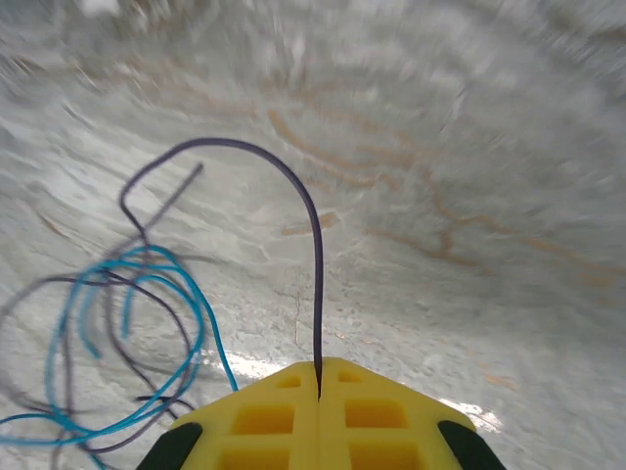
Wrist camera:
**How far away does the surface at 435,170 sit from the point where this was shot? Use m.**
0.141

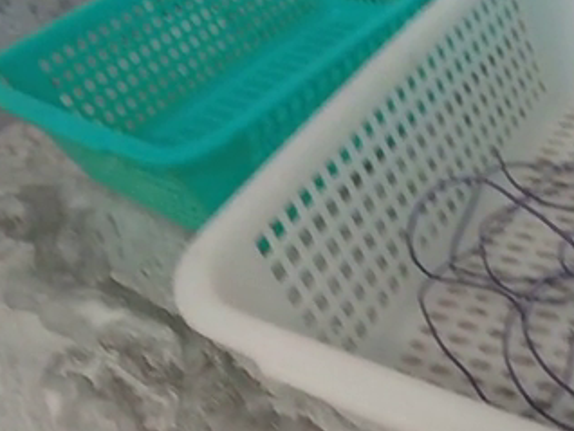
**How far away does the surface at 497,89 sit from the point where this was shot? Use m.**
0.406

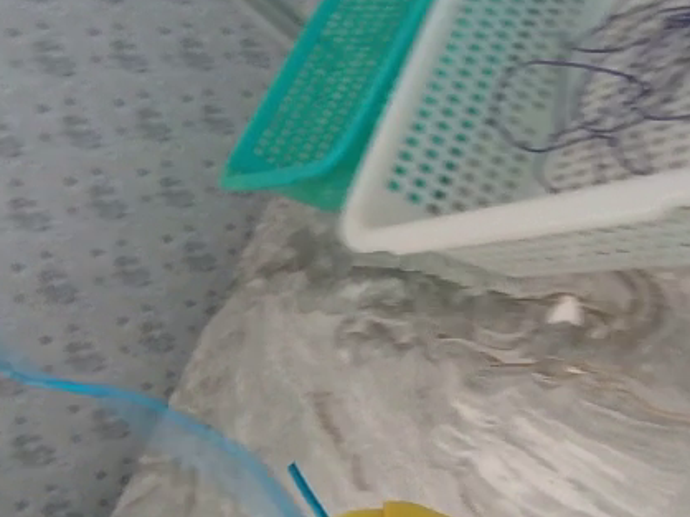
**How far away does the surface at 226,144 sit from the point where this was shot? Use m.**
0.883

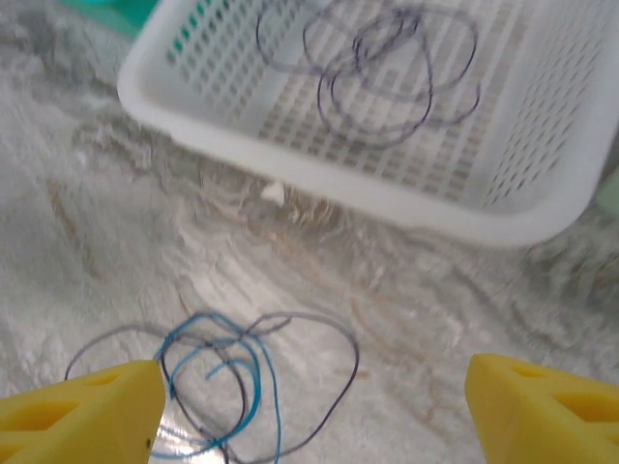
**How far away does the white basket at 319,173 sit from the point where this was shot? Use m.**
0.183

